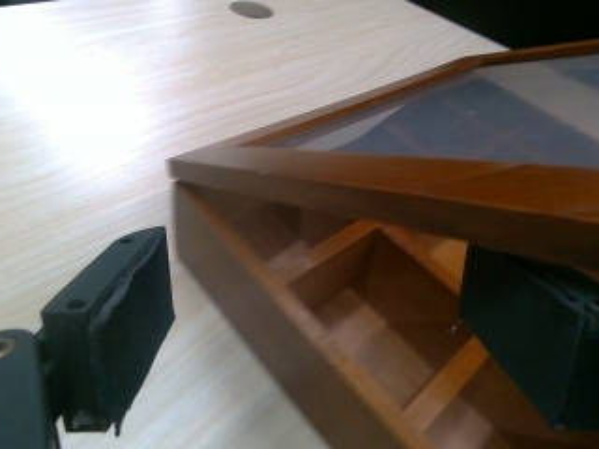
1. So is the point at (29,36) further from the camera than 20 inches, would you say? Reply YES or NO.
NO.
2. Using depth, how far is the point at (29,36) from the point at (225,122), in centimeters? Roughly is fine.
20 centimeters.
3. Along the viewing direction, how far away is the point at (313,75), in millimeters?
377 millimeters.
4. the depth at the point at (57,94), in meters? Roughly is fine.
0.29 meters.
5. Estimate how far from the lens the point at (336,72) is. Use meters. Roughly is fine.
0.39 meters.
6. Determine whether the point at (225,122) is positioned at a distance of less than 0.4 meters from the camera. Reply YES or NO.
YES.
